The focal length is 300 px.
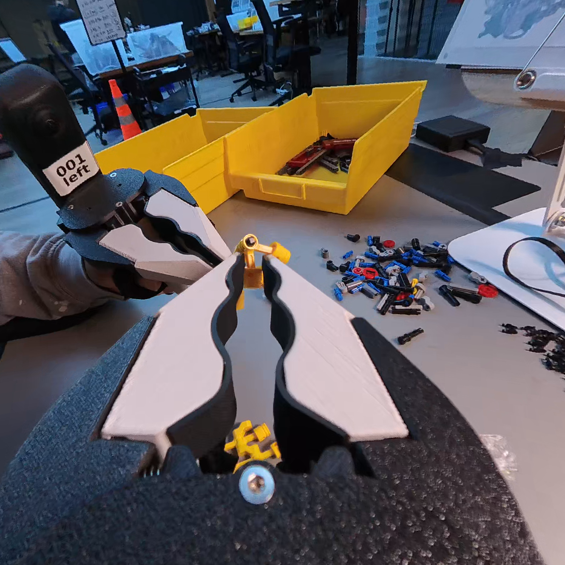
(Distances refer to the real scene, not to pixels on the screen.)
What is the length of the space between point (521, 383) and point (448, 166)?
39.1 cm

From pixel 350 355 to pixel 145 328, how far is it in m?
0.060

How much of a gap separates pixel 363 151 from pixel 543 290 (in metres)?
0.241

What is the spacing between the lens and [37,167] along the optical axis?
199 millimetres

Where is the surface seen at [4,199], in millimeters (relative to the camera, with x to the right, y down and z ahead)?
(-2703, -803, 2739)

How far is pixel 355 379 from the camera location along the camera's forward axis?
7.7 centimetres

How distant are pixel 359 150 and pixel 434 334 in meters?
0.235

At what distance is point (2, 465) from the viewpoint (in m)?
0.222

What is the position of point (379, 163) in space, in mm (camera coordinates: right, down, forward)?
(143, -179, 479)

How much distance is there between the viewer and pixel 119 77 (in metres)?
2.354

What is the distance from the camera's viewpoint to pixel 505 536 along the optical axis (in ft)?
0.169

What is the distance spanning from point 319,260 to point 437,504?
329 millimetres

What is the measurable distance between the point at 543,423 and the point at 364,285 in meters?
0.167

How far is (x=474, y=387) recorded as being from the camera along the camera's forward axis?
238mm

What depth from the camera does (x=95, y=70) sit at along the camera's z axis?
2348mm

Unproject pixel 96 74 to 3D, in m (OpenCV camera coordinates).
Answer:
(-1.417, -1.569, 2.223)

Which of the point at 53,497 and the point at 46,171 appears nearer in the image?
the point at 53,497

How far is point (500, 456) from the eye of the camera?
186 millimetres

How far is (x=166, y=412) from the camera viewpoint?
65 mm
